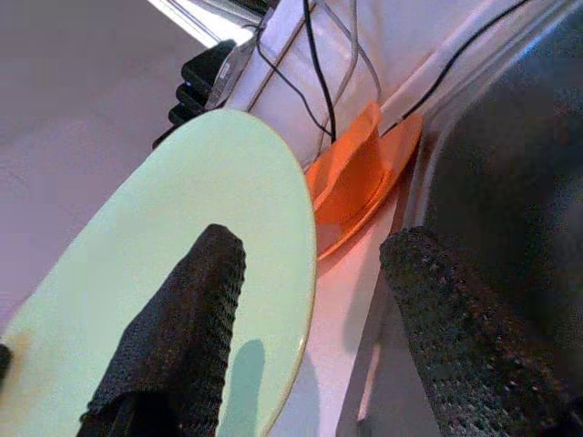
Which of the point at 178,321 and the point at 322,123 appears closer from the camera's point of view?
the point at 178,321

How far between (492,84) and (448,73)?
102mm

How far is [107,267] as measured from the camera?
0.788 feet

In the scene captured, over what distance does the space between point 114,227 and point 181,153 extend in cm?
7.3

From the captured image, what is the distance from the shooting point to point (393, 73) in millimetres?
492

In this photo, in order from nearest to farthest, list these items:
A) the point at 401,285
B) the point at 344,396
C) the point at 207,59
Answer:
the point at 401,285 → the point at 344,396 → the point at 207,59

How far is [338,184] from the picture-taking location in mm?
371

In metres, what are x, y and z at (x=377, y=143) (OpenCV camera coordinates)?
(0.092, -0.075, 0.389)

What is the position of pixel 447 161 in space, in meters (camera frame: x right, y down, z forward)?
(0.156, -0.052, 0.362)

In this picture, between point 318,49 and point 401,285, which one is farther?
point 318,49

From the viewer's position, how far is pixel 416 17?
442mm

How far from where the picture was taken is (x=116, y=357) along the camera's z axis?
0.210 ft

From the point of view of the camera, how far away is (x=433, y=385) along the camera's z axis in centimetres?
7.6

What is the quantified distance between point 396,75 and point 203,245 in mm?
477

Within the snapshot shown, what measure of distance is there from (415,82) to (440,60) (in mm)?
39

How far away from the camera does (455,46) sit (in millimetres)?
441

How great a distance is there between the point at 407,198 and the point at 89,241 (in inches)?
10.74

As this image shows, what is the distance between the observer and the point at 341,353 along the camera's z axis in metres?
0.255

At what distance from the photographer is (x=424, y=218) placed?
0.309m

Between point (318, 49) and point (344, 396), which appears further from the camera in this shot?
point (318, 49)

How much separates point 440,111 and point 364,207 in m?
0.146

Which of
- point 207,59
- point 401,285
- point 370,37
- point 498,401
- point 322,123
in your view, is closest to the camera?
point 498,401

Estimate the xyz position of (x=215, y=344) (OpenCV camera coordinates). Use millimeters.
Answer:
(-15, 25, 71)
